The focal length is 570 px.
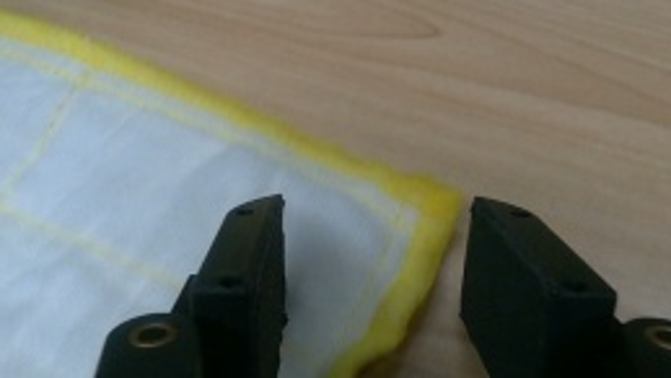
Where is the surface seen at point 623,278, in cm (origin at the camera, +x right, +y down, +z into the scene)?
(5.8, 1.8, 11.4)

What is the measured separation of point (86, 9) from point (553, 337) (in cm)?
15.7

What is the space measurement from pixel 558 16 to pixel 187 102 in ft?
0.33

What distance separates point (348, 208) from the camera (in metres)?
0.11

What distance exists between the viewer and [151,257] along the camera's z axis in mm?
99

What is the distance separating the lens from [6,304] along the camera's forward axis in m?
0.11

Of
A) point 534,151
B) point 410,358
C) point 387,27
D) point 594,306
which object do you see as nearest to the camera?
point 594,306

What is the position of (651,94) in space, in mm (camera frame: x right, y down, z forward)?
(76, -23, 138)

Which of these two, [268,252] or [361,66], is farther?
[361,66]

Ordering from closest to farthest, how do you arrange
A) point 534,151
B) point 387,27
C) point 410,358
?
point 410,358 → point 534,151 → point 387,27

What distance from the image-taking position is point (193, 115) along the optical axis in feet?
0.44

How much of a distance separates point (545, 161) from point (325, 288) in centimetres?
6.3

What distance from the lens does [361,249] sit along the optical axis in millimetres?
113

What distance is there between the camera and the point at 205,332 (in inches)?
2.73

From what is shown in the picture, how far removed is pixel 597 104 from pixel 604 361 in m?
0.09

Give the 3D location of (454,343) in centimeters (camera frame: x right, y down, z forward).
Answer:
(2.3, 3.0, 10.9)

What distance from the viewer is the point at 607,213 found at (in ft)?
0.40

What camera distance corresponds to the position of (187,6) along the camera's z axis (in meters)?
0.17

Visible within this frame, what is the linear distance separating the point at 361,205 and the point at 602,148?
0.191 feet

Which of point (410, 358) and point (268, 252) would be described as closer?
point (268, 252)

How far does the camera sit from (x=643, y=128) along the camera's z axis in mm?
133

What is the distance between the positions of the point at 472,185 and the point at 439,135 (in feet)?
0.05

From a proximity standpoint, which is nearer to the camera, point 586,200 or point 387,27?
point 586,200
